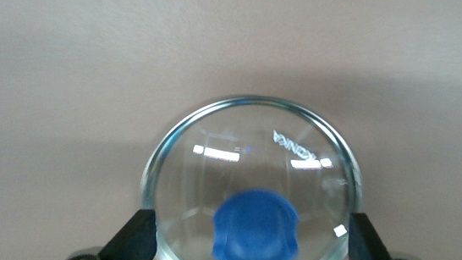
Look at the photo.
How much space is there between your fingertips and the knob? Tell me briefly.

approx 5 cm

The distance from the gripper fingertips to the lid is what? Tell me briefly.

10 cm from the fingertips.

